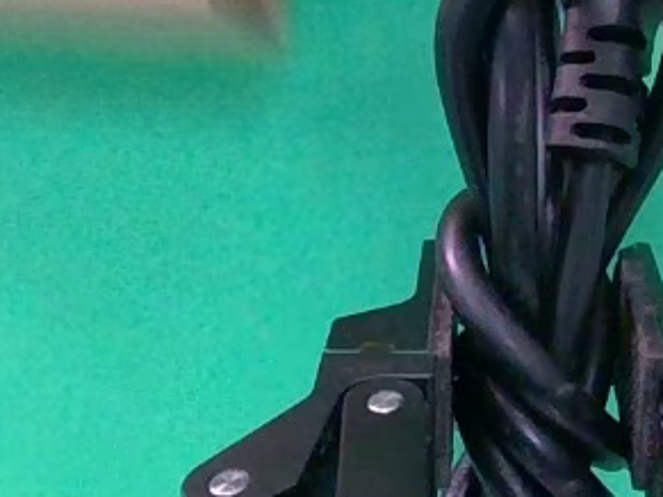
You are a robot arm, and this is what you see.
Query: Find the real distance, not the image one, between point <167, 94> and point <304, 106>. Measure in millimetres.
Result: 39
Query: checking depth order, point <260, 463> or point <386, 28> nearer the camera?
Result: point <260, 463>
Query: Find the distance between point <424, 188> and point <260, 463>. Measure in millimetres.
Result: 154
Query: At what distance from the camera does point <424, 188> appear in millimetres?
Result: 256
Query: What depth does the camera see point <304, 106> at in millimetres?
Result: 266
